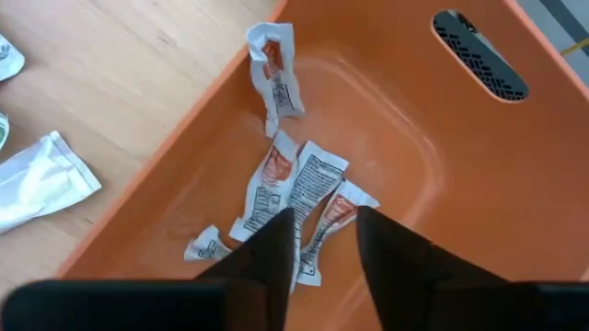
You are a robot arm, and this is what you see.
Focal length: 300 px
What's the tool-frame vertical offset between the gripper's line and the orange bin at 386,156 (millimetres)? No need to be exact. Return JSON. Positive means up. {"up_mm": 4}
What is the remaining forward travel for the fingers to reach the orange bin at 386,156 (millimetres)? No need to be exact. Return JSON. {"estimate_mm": 59}
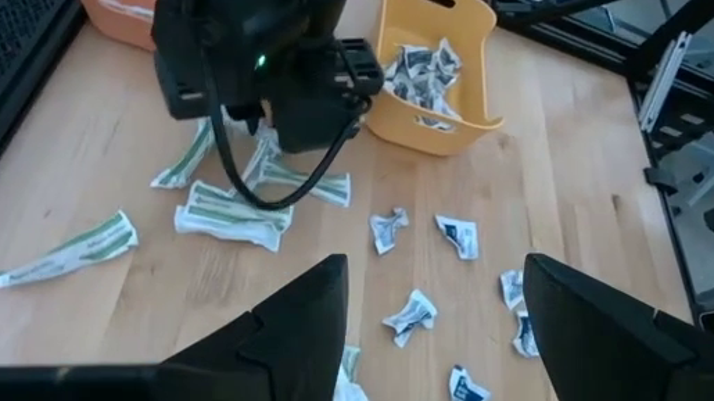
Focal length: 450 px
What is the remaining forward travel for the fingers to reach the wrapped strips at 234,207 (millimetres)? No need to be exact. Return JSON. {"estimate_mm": 251}
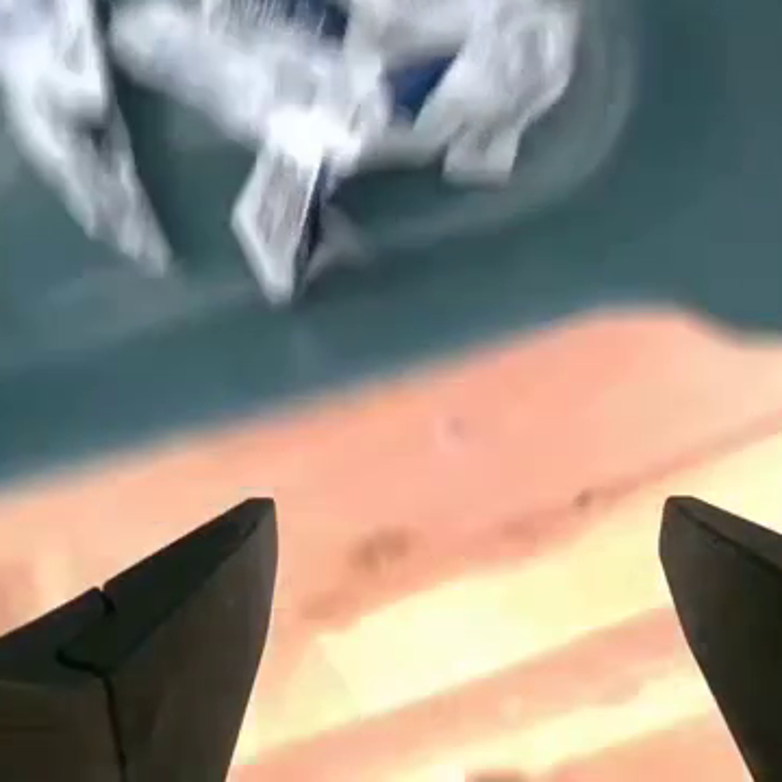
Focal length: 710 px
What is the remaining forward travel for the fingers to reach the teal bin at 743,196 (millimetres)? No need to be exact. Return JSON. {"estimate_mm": 71}
